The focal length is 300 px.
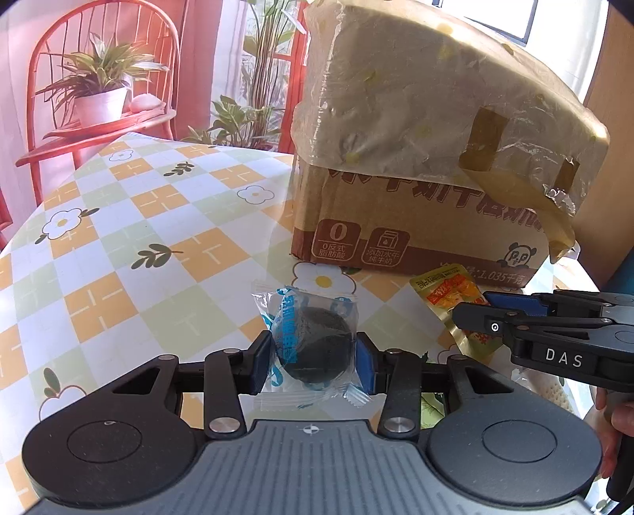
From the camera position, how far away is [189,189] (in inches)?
12.08

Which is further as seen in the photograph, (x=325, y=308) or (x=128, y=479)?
(x=325, y=308)

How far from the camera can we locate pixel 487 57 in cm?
12.8

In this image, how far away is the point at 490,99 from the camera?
5.85 inches

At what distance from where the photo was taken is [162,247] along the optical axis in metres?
0.237

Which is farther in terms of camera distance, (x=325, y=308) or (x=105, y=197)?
(x=105, y=197)

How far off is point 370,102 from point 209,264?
0.566 ft

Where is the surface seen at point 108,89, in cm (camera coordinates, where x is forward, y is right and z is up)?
(46.8, -46.8, 41.0)

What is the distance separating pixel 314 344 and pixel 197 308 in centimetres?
11.2

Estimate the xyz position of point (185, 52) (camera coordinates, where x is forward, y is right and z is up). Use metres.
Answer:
(0.551, -0.319, 0.543)

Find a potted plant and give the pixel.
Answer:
(99, 91)

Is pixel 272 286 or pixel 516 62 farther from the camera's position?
pixel 272 286

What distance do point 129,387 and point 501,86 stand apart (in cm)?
24.9

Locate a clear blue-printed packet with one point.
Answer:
(312, 344)

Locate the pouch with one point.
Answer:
(443, 291)

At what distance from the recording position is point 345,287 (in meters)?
0.244

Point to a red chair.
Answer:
(43, 155)

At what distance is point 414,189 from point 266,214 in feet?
0.501

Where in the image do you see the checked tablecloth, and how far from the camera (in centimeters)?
(118, 246), 22.7 centimeters

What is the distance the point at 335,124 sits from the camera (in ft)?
0.559

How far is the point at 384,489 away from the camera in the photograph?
0.136 feet

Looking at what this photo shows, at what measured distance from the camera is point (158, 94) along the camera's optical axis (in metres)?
0.583
